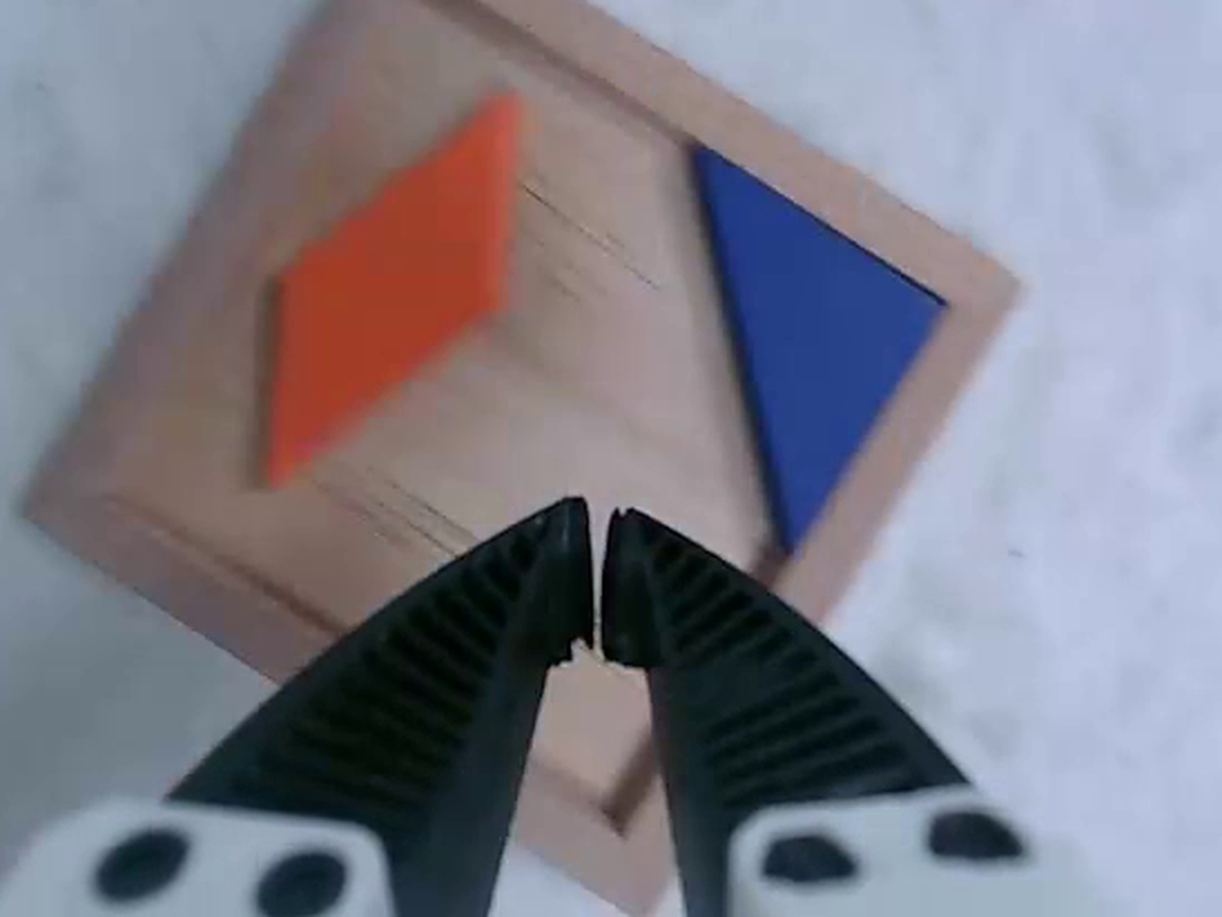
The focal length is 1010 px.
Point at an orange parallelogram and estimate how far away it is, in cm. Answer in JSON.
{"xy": [395, 282], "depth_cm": 17.4}
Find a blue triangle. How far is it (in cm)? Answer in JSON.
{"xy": [806, 324], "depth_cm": 17.1}
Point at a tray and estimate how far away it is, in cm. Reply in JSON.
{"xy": [574, 371], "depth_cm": 17.5}
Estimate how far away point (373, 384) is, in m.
0.17
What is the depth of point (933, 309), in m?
0.17
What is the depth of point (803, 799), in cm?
8.0
